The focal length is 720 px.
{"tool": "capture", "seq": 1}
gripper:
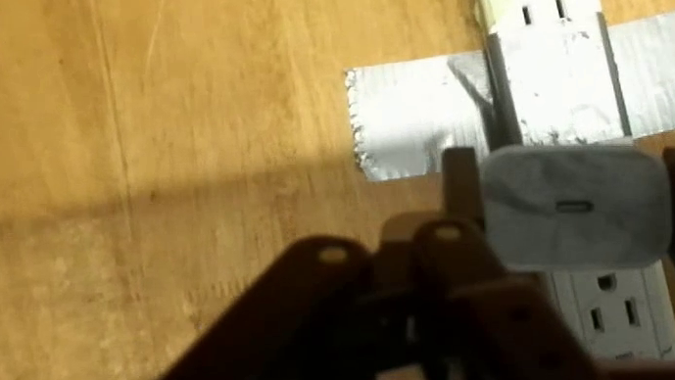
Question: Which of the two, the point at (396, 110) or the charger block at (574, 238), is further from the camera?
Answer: point at (396, 110)

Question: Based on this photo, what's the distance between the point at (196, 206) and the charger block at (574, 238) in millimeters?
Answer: 184

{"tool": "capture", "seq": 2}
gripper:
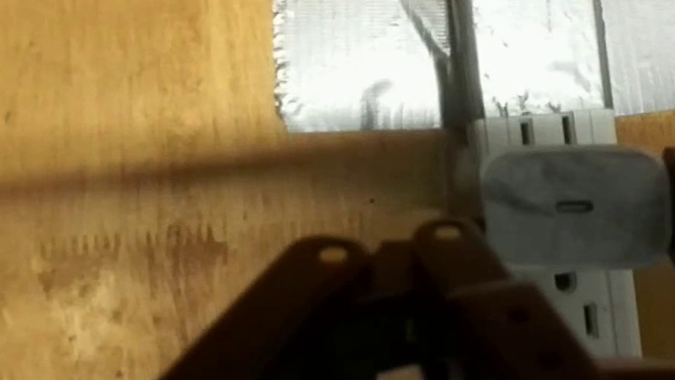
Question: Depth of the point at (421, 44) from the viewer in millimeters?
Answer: 239

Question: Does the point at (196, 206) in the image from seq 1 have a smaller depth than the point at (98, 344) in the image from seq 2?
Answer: no

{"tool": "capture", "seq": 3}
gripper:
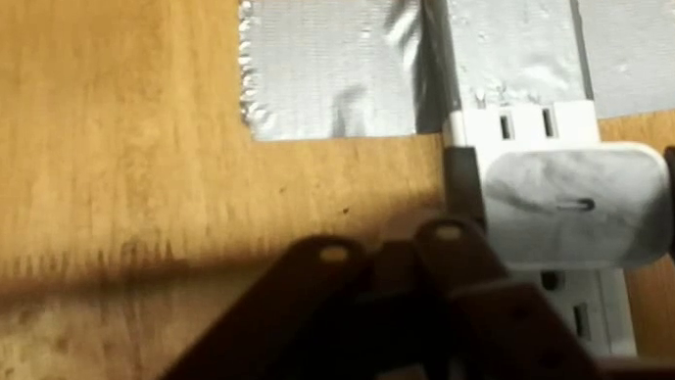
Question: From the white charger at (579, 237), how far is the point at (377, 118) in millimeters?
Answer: 90

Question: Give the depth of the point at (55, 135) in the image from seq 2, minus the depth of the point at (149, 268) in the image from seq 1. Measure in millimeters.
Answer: -60

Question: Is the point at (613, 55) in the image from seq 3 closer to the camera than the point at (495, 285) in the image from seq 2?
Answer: no

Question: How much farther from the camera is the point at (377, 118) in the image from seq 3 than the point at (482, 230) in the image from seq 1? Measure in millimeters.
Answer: 100

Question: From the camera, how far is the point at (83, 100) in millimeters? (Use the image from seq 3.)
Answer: 234

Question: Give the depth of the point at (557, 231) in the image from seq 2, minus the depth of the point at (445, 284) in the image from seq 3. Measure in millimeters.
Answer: 48

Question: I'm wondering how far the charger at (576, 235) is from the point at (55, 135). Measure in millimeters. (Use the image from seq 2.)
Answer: 172

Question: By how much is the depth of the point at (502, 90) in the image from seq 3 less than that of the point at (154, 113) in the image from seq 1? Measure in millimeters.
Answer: 108

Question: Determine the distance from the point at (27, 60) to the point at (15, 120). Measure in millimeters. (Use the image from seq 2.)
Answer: 20

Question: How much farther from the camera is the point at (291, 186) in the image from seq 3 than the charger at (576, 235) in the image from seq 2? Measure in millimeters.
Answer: 73

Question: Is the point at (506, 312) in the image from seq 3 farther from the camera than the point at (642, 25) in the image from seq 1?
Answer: no

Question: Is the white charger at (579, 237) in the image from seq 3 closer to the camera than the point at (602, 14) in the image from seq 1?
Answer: yes

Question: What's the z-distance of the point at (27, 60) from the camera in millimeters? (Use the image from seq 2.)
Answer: 249

